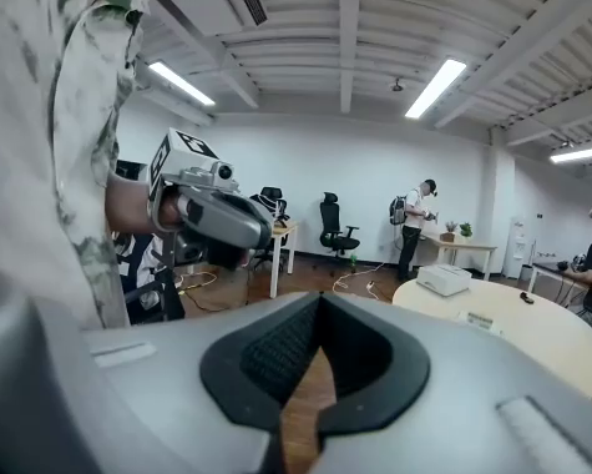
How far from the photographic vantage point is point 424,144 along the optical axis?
2568 mm

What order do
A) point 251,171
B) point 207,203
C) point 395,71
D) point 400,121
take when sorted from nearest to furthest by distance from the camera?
1. point 207,203
2. point 395,71
3. point 400,121
4. point 251,171

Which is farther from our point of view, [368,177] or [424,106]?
[368,177]

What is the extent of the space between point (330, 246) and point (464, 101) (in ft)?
9.310

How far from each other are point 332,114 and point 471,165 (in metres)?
2.805

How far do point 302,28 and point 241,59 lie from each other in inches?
43.83

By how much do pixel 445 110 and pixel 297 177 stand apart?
2743mm

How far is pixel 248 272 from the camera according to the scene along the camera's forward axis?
2.620 metres

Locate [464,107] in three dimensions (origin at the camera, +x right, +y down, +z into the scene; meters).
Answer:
(2.282, -1.682, 1.572)

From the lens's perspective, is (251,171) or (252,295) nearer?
(252,295)

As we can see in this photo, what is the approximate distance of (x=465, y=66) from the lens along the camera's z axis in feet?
2.424

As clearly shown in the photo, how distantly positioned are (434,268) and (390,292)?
1.601 meters

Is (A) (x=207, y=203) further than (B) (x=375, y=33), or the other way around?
(B) (x=375, y=33)

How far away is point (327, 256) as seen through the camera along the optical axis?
3.386 m

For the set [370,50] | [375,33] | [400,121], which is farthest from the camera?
[400,121]

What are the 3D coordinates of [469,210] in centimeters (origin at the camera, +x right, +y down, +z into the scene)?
(317.0, -36.7, 261.1)

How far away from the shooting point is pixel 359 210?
3.094 m

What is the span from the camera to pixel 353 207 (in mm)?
3109

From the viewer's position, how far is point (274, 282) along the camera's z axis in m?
2.031

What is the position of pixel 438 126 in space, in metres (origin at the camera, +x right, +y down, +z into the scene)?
(2.409, -1.812, 2.302)

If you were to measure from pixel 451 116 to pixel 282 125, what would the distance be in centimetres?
289.6

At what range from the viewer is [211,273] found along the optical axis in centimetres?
242.0

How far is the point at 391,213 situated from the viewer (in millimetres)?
2635
